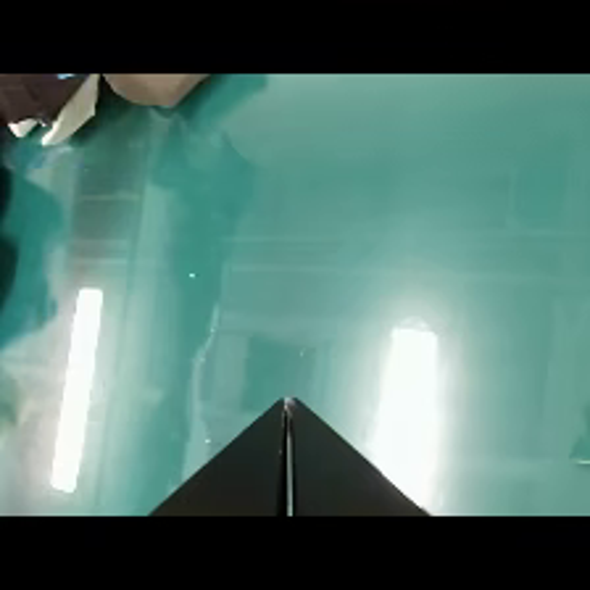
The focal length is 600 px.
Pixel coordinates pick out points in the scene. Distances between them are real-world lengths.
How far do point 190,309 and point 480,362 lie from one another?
254mm

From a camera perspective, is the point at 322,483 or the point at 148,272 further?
the point at 148,272

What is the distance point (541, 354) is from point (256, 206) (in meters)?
0.257

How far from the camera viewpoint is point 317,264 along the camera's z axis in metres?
0.484

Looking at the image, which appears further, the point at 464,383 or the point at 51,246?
the point at 51,246

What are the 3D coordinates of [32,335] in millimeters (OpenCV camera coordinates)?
(-245, 9, 663)

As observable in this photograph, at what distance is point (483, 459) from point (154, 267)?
0.337 metres

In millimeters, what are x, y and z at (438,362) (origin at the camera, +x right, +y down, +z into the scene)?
(128, 24, 425)

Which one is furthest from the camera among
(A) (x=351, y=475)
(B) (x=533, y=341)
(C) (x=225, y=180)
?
(C) (x=225, y=180)

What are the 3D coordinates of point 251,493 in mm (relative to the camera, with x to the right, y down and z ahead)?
(-1, 31, 112)

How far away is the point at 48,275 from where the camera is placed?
2.168ft

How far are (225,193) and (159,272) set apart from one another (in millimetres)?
98

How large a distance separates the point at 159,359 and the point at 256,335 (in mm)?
107

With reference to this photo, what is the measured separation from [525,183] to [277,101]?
224 mm

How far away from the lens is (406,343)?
438 millimetres

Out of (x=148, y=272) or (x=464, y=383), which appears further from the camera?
(x=148, y=272)

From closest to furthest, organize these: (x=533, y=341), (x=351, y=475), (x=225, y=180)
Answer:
(x=351, y=475)
(x=533, y=341)
(x=225, y=180)

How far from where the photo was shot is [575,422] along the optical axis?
1.239 feet

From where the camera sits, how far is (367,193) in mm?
467

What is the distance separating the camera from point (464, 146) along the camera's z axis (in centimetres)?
43.0

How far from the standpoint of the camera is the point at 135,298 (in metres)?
0.585

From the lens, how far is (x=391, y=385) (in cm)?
44.1

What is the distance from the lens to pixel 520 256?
15.89 inches
